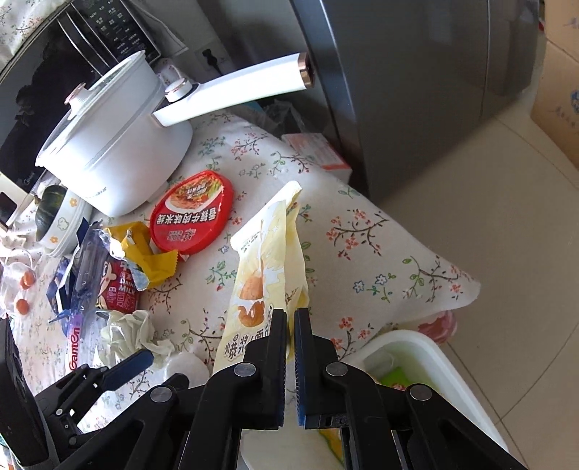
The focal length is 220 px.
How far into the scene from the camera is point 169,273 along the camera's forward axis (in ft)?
0.837

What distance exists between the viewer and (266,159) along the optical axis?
0.310 m

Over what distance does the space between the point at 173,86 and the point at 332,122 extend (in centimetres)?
27.3

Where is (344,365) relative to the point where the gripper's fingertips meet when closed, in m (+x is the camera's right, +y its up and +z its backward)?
(0.017, -0.005, 0.049)

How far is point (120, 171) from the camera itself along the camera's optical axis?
28.9cm

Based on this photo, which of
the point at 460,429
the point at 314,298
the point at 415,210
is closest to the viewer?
the point at 460,429

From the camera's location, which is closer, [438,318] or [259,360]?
[259,360]

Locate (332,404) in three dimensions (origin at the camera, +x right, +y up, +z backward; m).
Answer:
(0.013, -0.049, -0.068)

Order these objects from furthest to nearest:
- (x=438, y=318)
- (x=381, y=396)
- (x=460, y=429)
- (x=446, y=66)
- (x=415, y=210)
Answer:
(x=415, y=210)
(x=446, y=66)
(x=438, y=318)
(x=381, y=396)
(x=460, y=429)

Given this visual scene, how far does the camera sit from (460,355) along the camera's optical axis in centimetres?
38.0

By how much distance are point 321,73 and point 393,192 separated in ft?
1.014

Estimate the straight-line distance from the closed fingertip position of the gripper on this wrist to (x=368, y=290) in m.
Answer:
0.093

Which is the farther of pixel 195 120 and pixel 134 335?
pixel 195 120

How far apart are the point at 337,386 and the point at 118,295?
264mm

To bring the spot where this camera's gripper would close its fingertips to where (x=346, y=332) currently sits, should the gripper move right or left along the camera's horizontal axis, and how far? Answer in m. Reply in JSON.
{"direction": "right", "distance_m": 0.042}

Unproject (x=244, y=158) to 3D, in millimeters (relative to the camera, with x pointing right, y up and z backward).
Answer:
(-60, 110, -328)

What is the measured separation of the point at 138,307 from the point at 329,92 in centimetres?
40.0

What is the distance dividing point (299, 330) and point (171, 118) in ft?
1.014

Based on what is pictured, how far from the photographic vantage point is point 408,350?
231mm

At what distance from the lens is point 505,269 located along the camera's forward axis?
41.4 cm

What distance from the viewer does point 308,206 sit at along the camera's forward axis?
10.08 inches

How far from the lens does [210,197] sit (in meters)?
0.292

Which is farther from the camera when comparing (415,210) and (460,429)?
(415,210)

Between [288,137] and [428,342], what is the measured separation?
0.421 m

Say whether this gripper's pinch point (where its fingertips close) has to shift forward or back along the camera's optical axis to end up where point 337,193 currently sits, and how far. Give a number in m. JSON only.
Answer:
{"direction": "forward", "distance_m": 0.123}

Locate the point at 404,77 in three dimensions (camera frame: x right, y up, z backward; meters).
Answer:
(0.179, 0.256, -0.320)

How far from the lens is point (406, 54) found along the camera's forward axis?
28.7cm
